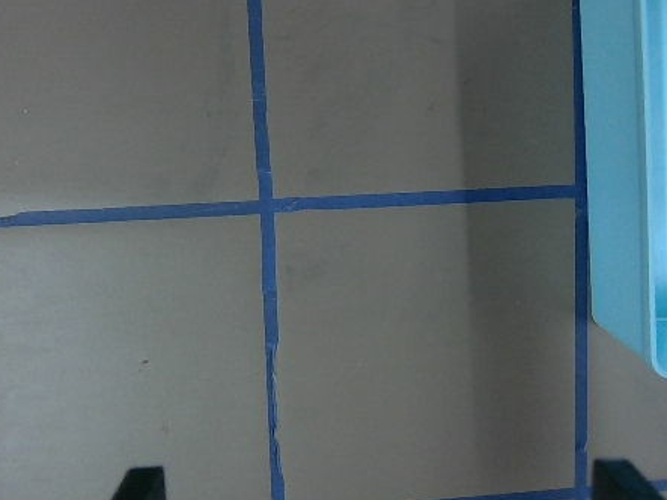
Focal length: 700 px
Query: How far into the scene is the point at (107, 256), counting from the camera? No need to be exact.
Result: 20 in
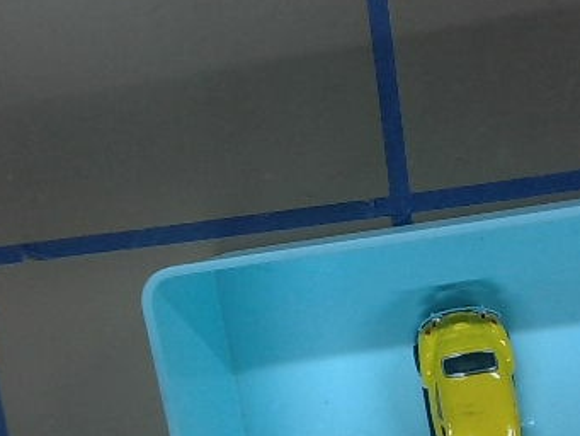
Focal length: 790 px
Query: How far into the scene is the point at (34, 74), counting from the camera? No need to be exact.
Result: 17 in
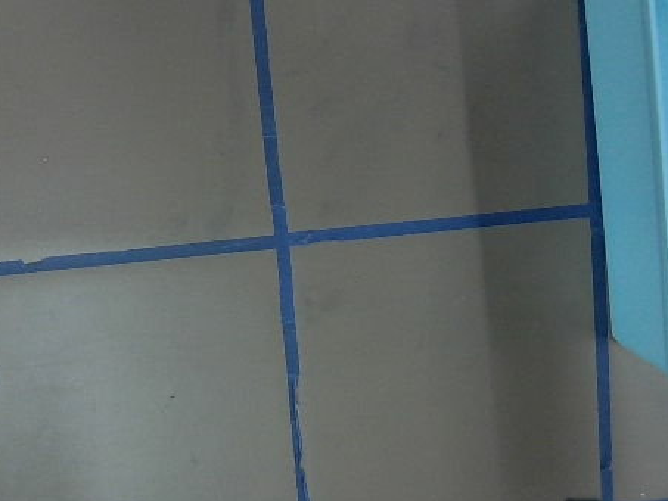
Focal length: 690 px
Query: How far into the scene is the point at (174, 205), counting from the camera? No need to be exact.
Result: 20 in
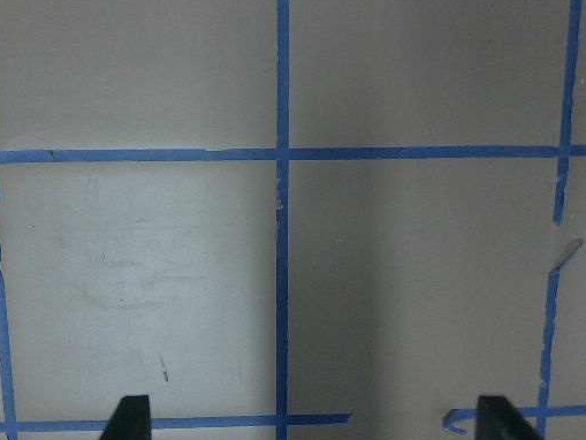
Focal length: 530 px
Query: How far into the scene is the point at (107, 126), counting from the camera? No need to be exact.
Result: 17 in
